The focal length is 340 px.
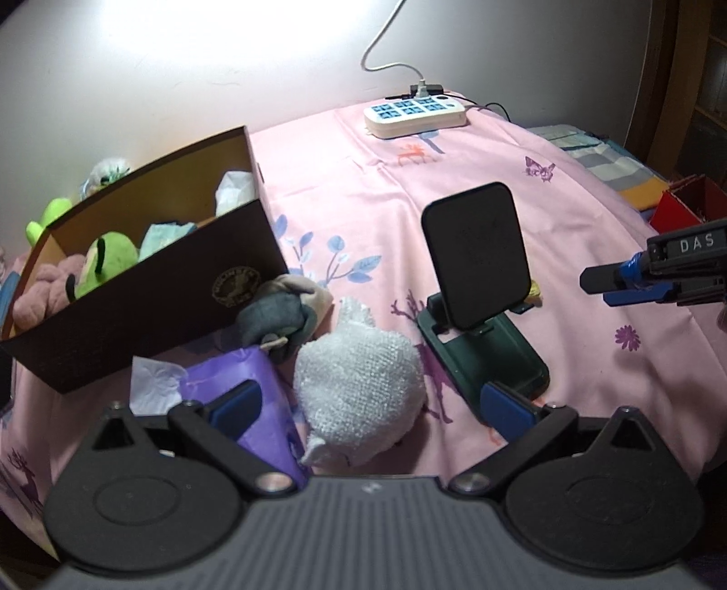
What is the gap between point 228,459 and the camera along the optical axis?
0.068 meters

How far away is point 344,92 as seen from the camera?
607 mm

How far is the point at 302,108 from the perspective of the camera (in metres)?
0.599

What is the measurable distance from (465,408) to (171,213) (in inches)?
16.60

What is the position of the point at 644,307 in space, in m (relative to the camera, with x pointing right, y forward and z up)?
(0.278, 0.266, -0.007)

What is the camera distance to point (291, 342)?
25.3 centimetres

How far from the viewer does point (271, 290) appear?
25.8 centimetres

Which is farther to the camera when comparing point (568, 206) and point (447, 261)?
point (568, 206)

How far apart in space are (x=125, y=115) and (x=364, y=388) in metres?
0.661

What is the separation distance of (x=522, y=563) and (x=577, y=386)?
0.239 metres

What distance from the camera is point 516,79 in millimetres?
713

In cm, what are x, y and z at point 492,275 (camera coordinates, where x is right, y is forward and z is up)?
(7.7, 21.2, 1.7)

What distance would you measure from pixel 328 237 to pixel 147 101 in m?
0.487

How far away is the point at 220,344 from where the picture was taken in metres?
0.288

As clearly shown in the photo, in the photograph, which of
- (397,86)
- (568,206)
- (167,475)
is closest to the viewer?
(167,475)

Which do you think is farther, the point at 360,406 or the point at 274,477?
the point at 360,406

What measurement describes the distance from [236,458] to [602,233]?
1.396 feet

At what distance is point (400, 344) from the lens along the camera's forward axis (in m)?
0.205

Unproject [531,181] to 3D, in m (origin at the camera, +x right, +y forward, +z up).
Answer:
(0.216, 0.411, 0.165)

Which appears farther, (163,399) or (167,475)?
(163,399)

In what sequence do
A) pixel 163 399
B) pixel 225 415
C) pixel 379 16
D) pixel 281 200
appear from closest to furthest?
pixel 225 415 → pixel 163 399 → pixel 281 200 → pixel 379 16

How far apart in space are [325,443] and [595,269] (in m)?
0.201

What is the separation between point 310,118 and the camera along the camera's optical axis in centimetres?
59.8
